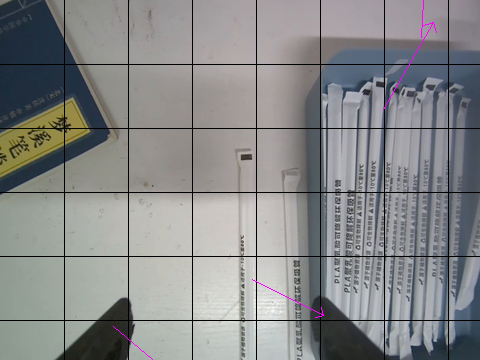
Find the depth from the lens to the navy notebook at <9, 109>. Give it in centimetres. 17.3 centimeters
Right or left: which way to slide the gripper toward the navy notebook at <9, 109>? left
